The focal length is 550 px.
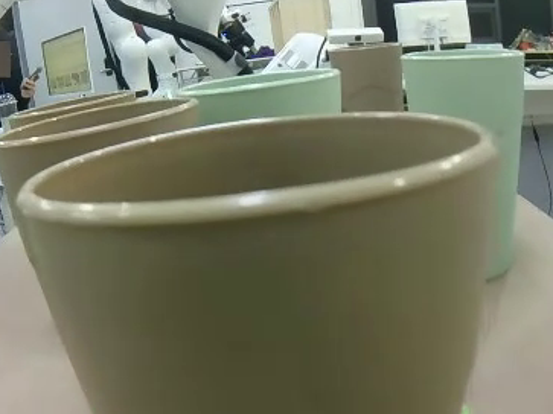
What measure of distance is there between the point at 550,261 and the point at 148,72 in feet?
7.400

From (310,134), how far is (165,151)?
3.2cm

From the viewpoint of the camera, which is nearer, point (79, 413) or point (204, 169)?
point (204, 169)

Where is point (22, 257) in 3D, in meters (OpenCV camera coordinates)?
(-0.274, 0.053, 0.543)

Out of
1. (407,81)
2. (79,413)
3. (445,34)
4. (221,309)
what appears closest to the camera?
(221,309)

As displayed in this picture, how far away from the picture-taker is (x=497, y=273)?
1.258 feet

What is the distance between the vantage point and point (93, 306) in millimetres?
66

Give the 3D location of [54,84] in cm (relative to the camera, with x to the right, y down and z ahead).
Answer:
(-136.9, -77.5, 314.5)

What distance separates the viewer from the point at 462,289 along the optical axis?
69 millimetres

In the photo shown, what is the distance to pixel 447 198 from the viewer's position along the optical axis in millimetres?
62

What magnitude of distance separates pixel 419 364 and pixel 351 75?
1.900 feet

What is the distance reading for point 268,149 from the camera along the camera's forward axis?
0.123 metres

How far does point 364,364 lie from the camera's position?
64 millimetres

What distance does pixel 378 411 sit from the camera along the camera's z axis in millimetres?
67

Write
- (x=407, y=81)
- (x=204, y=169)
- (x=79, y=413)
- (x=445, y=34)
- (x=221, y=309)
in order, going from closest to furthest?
(x=221, y=309), (x=204, y=169), (x=79, y=413), (x=407, y=81), (x=445, y=34)

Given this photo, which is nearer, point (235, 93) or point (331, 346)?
point (331, 346)

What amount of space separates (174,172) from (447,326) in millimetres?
70

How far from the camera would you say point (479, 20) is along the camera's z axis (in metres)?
5.367

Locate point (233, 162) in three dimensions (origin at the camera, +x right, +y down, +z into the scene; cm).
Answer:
(-1.0, -1.0, 12.3)

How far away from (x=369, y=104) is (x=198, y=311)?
592 millimetres

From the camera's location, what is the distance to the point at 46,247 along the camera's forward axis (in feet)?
0.222

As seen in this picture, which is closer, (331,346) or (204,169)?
(331,346)
